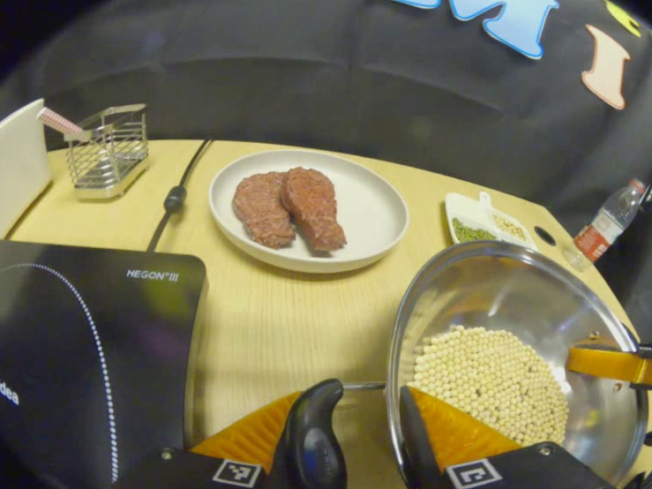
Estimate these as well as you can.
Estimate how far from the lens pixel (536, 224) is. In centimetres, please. About 48.6 centimetres
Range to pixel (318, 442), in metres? About 0.085 metres
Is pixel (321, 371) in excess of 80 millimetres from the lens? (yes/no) Yes
